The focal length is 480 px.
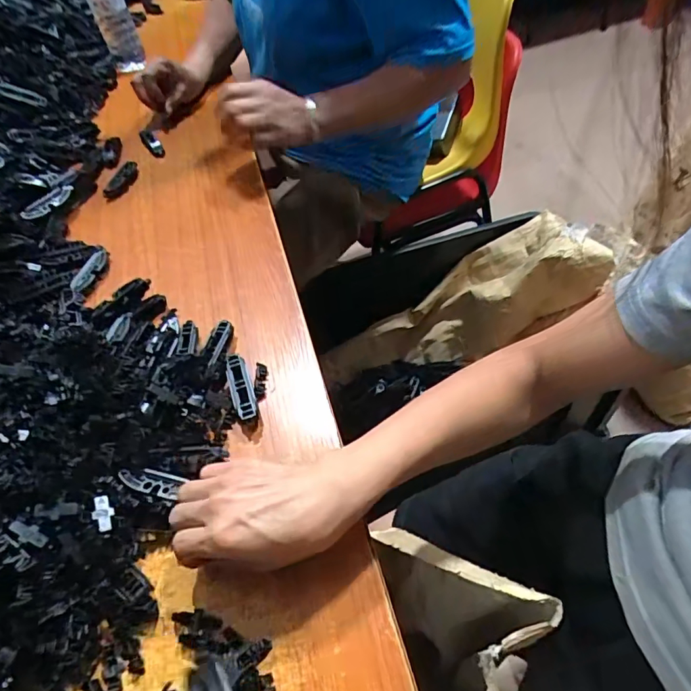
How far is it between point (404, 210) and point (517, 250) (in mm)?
251

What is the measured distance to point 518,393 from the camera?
36.6 centimetres

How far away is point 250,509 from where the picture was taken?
0.30 metres

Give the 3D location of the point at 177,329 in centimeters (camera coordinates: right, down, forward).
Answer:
(-17.4, -1.7, 49.7)

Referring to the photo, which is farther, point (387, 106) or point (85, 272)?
point (387, 106)

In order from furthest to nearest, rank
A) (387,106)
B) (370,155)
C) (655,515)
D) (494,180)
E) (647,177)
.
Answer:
(647,177) > (494,180) > (370,155) > (387,106) > (655,515)

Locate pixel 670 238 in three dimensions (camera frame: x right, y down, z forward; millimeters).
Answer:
(591, -195, 868)

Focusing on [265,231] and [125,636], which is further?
[265,231]

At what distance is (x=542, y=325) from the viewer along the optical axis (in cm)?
100.4

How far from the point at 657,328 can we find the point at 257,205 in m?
0.49

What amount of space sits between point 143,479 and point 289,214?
1.861 ft

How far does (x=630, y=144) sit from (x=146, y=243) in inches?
99.51

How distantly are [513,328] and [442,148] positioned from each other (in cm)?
43.4

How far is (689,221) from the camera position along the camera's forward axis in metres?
0.83

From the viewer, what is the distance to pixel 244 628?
0.33 m

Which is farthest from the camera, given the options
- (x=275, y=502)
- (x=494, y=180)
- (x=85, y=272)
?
(x=494, y=180)

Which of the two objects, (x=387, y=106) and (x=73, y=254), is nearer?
(x=73, y=254)

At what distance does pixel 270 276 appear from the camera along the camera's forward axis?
1.769ft

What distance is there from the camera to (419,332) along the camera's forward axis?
3.543 feet

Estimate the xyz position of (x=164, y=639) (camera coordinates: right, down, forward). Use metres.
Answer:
(-0.124, 0.202, 0.328)

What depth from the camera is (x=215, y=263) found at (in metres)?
0.57

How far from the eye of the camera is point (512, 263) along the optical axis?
98.6 cm

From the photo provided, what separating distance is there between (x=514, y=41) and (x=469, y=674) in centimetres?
99.4
